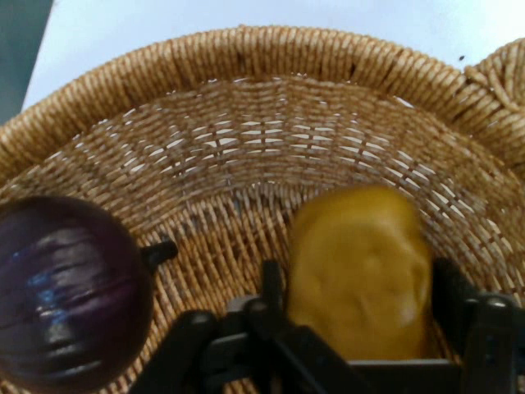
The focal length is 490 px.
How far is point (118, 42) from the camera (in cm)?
29.5
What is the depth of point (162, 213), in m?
0.240
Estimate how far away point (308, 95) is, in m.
0.199
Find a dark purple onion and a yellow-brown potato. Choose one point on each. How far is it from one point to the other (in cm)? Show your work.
Dark purple onion: pixel (77, 282), depth ≈ 17.5 cm
Yellow-brown potato: pixel (362, 267), depth ≈ 16.9 cm
Offset in the image plane ≈ 9.9 cm
Depth offset = 17.5 − 16.9 = 0.6 cm
Total distance = √(offset in the image plane² + depth offset²) = √(9.9² + 0.6²) = 9.9 cm
